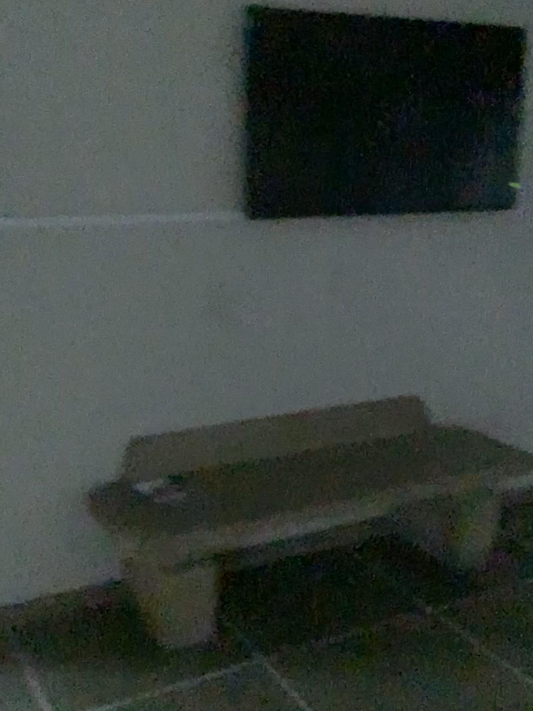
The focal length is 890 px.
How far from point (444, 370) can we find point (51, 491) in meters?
1.74

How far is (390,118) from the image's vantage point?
11.1 feet

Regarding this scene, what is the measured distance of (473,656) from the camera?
2992 millimetres

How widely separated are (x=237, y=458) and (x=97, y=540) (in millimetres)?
599

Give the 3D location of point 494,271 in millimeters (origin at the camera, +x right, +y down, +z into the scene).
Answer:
(991, -364, 3884)

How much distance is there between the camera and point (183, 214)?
3.17 m

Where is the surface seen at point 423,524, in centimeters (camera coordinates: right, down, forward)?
(64, 69, 366)

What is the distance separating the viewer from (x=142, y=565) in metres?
2.93

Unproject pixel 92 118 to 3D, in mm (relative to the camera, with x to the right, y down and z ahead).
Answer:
(-579, -789, 2944)

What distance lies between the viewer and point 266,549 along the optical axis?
9.99ft

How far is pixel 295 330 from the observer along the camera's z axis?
349 cm

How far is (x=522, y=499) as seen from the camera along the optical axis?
421cm

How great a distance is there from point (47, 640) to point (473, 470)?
1.67m

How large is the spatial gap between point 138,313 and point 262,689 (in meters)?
1.32

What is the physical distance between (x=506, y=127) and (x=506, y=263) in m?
0.60

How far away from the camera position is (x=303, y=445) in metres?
3.52

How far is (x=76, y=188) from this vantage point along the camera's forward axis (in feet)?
9.74

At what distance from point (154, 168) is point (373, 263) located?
3.30 ft
